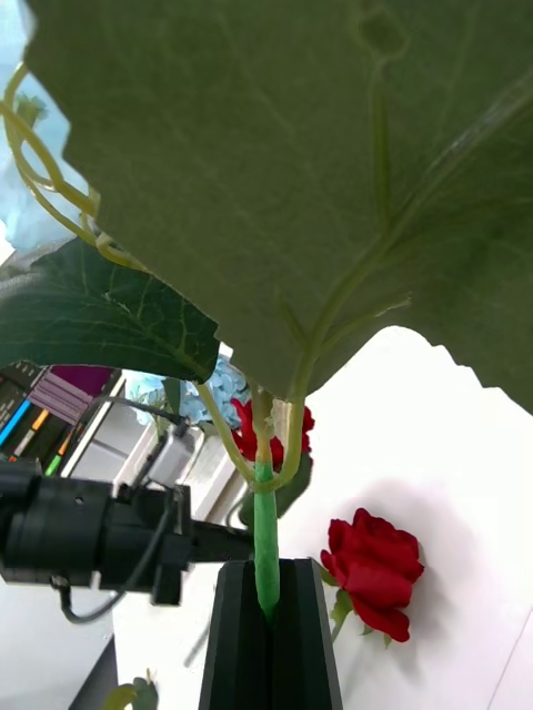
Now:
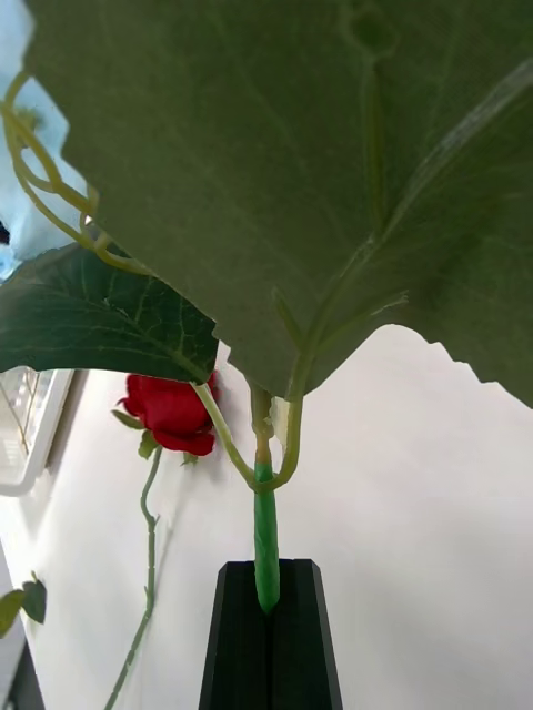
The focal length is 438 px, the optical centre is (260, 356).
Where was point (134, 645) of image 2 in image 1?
out of view
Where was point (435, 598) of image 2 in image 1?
out of view
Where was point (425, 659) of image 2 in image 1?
out of view
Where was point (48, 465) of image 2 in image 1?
hidden
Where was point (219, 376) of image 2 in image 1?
[422, 551]
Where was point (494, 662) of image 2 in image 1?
out of view
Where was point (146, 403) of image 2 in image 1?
[352, 566]
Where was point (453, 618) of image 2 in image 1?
out of view
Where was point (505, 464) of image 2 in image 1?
out of view
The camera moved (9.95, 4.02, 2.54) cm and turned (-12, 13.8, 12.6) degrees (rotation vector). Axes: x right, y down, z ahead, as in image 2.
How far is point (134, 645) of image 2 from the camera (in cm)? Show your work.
Match in image 1: out of view, so can't triangulate
Estimated depth ≈ 36.5 cm
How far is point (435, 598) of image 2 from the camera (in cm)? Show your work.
Match in image 1: out of view, so can't triangulate
Estimated depth ≈ 19.5 cm
